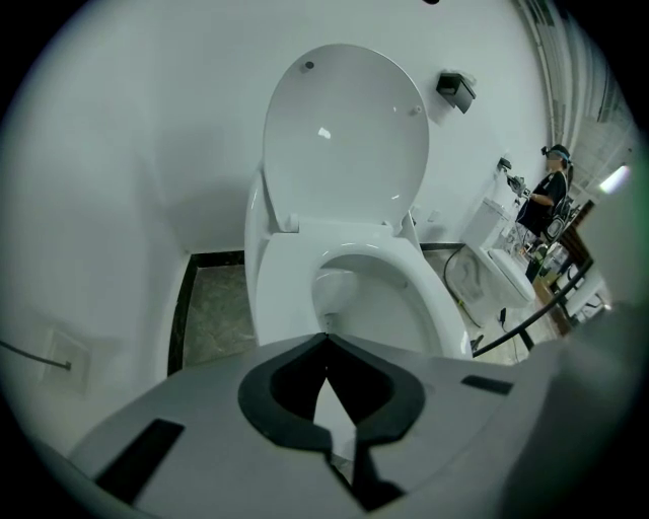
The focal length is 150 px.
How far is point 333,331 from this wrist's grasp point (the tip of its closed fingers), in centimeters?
44.9

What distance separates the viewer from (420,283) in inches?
11.76

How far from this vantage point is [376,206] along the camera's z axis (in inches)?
13.94

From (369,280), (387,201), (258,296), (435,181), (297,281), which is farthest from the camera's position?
(435,181)

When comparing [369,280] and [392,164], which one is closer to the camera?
[392,164]

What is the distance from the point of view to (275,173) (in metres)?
0.249

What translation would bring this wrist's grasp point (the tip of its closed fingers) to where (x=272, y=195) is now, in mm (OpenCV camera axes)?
(-106, -175, 158)

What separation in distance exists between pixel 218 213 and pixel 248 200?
0.400m

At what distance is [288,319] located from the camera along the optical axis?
18.5 cm

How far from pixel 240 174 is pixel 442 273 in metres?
1.537

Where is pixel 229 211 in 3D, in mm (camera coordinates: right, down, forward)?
(-373, -190, 532)

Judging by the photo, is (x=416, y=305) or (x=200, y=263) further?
(x=200, y=263)

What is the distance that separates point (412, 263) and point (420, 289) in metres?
0.062

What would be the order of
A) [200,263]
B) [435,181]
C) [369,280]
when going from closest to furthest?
[369,280] < [200,263] < [435,181]

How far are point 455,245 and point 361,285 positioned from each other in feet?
5.826

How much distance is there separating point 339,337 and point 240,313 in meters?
0.608

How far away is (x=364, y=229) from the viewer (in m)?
0.350

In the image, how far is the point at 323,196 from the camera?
1.012 ft

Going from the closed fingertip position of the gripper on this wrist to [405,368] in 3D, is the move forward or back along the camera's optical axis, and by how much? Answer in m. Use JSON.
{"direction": "back", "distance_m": 0.052}

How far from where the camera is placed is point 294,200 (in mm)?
293

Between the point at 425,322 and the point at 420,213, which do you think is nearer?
the point at 425,322

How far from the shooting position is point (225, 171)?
1.424 ft

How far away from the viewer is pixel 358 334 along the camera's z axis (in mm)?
433

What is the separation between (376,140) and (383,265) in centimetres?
28.0

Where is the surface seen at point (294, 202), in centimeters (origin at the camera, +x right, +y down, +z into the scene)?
(-6.1, -11.6, 29.5)

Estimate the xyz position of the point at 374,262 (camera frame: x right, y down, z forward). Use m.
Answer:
(0.115, 0.006, 0.343)

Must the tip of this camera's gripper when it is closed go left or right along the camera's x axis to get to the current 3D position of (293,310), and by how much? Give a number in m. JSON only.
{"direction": "left", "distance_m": 0.049}
